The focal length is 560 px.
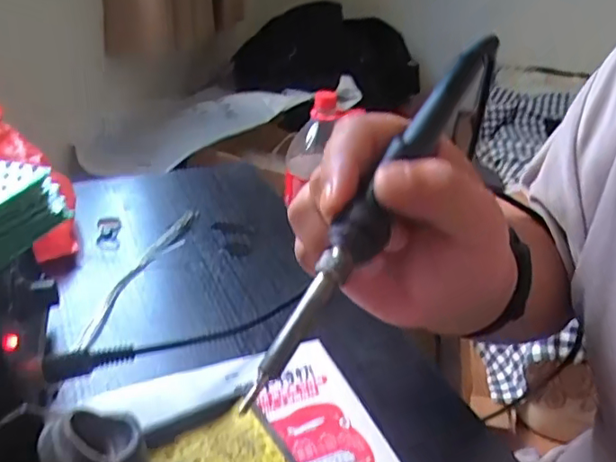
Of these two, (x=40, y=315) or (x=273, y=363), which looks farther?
(x=40, y=315)

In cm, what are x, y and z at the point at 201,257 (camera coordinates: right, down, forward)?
(-8.9, 2.2, 47.2)

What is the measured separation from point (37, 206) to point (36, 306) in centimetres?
6.5

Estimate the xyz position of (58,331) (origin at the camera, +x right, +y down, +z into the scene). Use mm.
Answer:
(-169, 68, 379)

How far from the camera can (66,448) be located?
0.20m

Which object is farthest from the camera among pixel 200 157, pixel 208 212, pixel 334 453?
pixel 200 157

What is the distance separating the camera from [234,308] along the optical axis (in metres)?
0.42

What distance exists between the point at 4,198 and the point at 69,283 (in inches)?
7.00

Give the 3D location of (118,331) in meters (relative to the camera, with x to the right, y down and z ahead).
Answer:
(-0.129, 0.068, 0.382)

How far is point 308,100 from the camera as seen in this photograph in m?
1.38

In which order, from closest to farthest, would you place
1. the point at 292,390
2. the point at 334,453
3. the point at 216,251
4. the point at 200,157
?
the point at 334,453 → the point at 292,390 → the point at 216,251 → the point at 200,157

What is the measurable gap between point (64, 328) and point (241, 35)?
4.609 feet

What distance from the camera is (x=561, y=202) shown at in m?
0.37

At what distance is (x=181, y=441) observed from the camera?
0.925 feet

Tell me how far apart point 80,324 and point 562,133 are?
342 mm

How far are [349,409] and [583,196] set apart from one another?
0.19 metres

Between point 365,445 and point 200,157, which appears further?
point 200,157

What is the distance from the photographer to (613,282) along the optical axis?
0.32 metres

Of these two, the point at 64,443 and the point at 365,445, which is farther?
the point at 365,445

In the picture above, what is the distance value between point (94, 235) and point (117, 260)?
0.141 feet

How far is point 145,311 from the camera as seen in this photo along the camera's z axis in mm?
412

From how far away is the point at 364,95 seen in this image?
141.1cm

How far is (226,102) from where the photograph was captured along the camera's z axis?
121.6cm
